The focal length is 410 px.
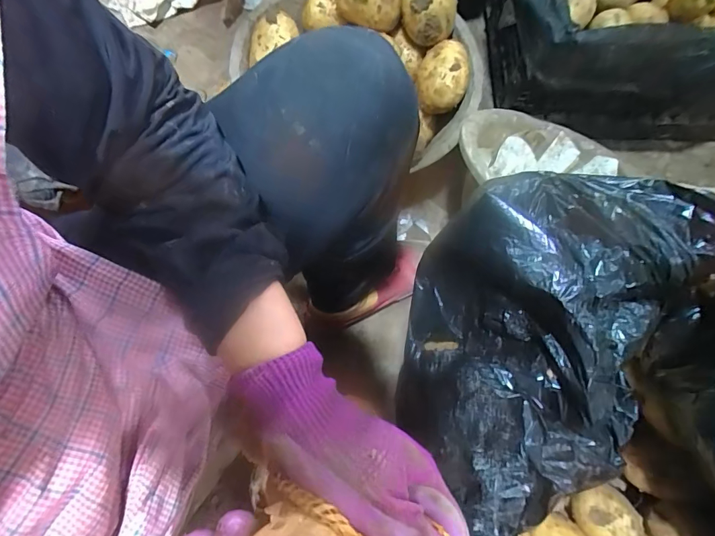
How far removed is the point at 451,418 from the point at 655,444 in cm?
36.1

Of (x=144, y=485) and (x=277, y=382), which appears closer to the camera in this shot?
(x=277, y=382)

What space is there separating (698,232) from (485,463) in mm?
228

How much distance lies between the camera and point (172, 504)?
0.33m

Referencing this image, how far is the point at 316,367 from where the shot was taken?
9.02 inches

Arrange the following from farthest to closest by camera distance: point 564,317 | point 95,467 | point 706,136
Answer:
point 706,136, point 95,467, point 564,317

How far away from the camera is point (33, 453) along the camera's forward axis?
0.848 ft

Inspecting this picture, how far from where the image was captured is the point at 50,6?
192 millimetres

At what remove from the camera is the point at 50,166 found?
0.22 metres

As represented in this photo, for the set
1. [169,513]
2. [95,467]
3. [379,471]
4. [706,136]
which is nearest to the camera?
[379,471]

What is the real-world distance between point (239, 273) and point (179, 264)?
33 millimetres

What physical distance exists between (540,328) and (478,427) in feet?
0.26

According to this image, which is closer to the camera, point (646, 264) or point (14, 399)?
point (14, 399)

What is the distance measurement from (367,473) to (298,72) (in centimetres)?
23.6

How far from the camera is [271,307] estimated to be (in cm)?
23.0

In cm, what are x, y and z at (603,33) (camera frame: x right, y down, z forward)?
(30.1, -28.8, 50.6)

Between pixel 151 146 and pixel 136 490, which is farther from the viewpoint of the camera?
pixel 136 490

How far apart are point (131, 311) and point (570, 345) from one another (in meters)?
0.30

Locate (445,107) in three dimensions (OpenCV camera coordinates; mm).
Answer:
(137, -250, 641)

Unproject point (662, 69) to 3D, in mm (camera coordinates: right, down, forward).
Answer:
(396, -257, 535)

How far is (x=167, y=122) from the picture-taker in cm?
24.1

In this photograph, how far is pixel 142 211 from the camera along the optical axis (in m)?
0.24

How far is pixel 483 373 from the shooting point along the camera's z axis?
272 millimetres
